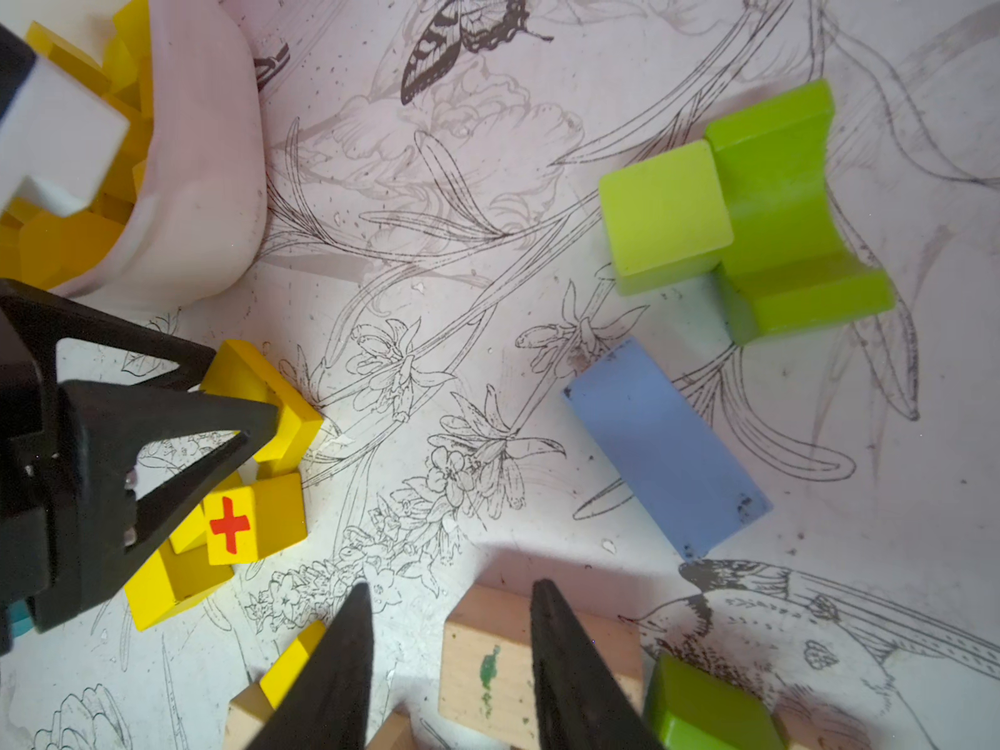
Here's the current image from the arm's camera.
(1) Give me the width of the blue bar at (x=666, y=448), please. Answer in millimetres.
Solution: 29 mm
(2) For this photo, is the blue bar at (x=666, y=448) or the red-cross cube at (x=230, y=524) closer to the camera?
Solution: the blue bar
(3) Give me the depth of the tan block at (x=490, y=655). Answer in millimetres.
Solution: 132 mm
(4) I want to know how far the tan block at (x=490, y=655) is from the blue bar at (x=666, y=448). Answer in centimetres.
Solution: 8.1 cm
